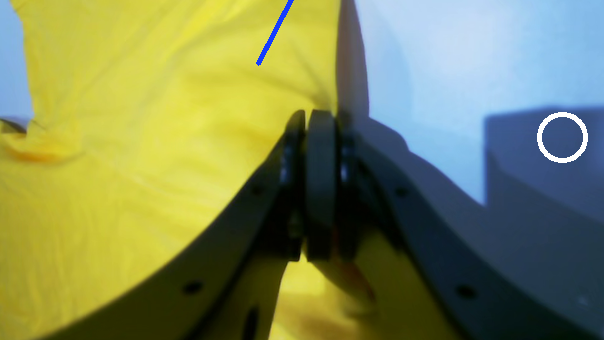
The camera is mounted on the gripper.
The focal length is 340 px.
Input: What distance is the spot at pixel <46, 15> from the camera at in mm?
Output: 214
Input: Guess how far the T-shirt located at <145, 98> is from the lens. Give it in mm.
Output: 174
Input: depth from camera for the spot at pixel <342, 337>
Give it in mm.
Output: 135
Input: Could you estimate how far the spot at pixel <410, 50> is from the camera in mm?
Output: 110
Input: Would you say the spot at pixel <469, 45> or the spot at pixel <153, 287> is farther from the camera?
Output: spot at pixel <469, 45>
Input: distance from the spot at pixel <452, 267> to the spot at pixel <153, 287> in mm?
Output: 52
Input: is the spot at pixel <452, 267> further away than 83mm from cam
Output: no
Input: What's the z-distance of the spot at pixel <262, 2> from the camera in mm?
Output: 135
